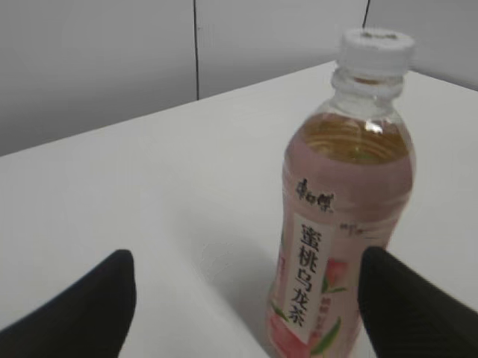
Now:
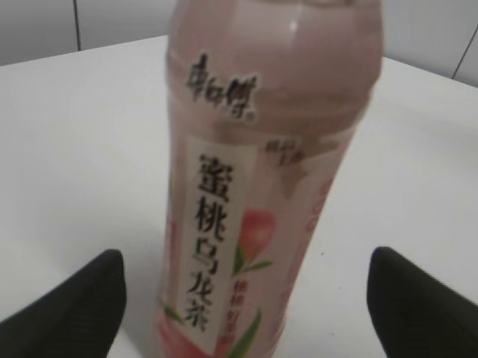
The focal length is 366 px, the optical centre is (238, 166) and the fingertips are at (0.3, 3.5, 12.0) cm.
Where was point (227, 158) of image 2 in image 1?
[317, 229]
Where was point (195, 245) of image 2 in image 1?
[297, 272]
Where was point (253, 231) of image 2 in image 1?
[334, 269]
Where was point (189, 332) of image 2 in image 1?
[291, 326]
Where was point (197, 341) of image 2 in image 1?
[296, 333]
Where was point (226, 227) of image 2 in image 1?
[317, 265]
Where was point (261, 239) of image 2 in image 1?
[338, 274]
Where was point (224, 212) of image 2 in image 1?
[316, 256]
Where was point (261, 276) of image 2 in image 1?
[339, 296]
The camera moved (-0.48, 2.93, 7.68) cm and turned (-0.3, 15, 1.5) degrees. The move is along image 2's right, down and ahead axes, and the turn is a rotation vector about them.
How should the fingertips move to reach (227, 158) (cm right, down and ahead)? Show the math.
In image 1: (317, 229)
Lens distortion: small
Without the rotation = (317, 229) rotated by (0.3, -15, -1.5) degrees = (222, 225)
Disparity in y = 225 - 158 = 67 px
Pixels from centre = 225 - 166 = 59 px
Depth = (focal length × move down - pixels from centre × move ahead) / disparity = (366 × 2.93 - 59 × 7.68) / 67 = (1072.38 - 453.12) / 67 = 619.26 / 67 = 9.2 cm
Right of the camera = (x - centre x) × depth / focal length = (227 - 238) × 9.2 / 366 = -0.3 cm
Down from the camera = (y - centre y) × depth / focal length = (158 - 166) × 9.2 / 366 = -0.2 cm
From the fingertips = (right, down, depth) - fingertips = (-0.3, -0.2, 9.2) - (0.3, 3.5, 12.0) = (-0.6, -3.7, -2.8) cm
Is that point where the fingertips would close? no
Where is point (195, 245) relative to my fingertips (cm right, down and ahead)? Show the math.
In image 1: (297, 272)
Lens distortion: small
Without the rotation = (297, 272) rotated by (0.3, -15, -1.5) degrees = (203, 269)
Disparity in y = 269 - 245 = 24 px
Pixels from centre = 269 - 166 = 103 px
Depth = (focal length × move down - pixels from centre × move ahead) / disparity = (366 × 2.93 - 103 × 7.68) / 24 = (1072.38 - 791.04) / 24 = 281.34 / 24 = 11.7 cm
Right of the camera = (x - centre x) × depth / focal length = (195 - 238) × 11.7 / 366 = -1.4 cm
Down from the camera = (y - centre y) × depth / focal length = (245 - 166) × 11.7 / 366 = 2.5 cm
From the fingertips = (right, down, depth) - fingertips = (-1.4, 2.5, 11.7) - (0.3, 3.5, 12.0) = (-1.7, -1.0, -0.3) cm
Is that point where the fingertips would close? maybe
